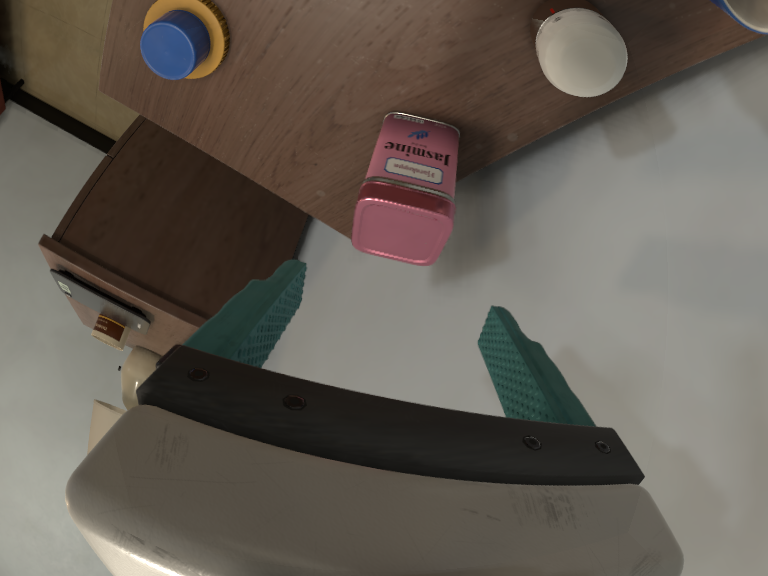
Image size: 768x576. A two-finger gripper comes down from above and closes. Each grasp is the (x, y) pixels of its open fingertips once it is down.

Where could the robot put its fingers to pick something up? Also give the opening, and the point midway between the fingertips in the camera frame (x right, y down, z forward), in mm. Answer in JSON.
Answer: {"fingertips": [[353, 192], [460, 208]], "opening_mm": 90, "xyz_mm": [19, -73, 291]}

